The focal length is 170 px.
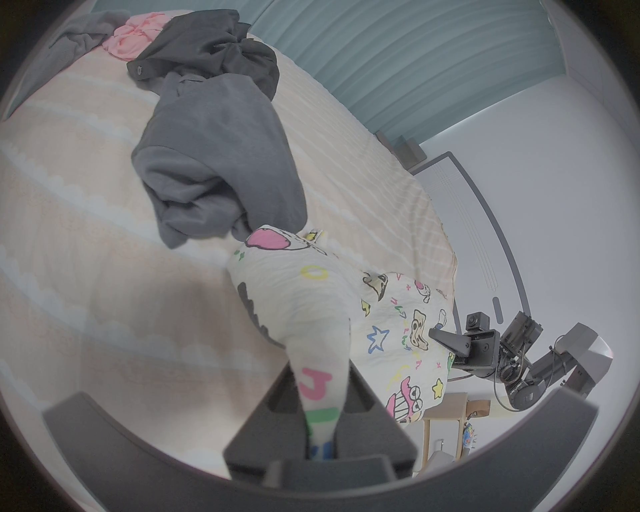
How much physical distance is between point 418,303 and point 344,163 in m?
0.365

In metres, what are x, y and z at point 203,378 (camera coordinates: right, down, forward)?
(-0.080, 0.084, 0.090)

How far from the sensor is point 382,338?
0.123 metres

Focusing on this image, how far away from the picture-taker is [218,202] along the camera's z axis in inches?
4.31

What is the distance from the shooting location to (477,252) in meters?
0.839

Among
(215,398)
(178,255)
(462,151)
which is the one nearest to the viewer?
(215,398)

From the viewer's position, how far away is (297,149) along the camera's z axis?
27.0cm

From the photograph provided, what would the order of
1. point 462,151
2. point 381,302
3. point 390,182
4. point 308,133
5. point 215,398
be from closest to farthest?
point 215,398 → point 381,302 → point 308,133 → point 390,182 → point 462,151

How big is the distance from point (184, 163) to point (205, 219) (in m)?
0.041

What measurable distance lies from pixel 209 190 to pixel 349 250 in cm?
20.5

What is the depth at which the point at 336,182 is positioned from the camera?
32.3 centimetres

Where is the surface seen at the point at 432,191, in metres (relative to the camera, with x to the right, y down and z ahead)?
(0.881, -0.505, 1.159)

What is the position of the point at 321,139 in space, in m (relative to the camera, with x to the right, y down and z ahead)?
(0.005, -0.278, 0.364)

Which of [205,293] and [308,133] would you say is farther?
[308,133]

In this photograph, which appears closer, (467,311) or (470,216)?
(467,311)

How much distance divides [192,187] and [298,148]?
0.236m

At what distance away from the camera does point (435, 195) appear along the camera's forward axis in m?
1.132

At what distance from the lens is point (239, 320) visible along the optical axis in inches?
4.95

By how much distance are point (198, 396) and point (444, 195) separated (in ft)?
5.022

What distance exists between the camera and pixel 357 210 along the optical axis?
33.8 cm

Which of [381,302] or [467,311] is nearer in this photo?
[381,302]

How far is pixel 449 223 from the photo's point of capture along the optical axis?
102.0 cm

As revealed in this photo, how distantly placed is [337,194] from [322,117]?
0.351m
